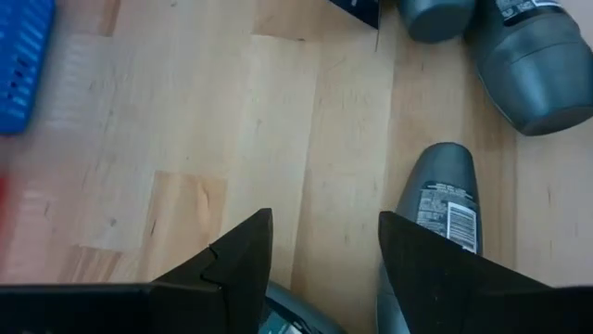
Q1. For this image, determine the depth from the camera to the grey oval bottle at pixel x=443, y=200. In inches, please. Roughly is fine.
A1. 6 inches

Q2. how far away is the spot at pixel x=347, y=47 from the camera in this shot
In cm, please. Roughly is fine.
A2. 19 centimeters

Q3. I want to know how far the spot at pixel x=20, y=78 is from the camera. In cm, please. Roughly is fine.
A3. 17 centimeters

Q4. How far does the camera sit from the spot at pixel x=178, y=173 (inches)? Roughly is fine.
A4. 7 inches

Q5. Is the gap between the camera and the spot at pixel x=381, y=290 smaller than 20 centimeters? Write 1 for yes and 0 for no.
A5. 1

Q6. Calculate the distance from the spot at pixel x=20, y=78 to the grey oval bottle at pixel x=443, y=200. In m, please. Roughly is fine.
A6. 0.24 meters

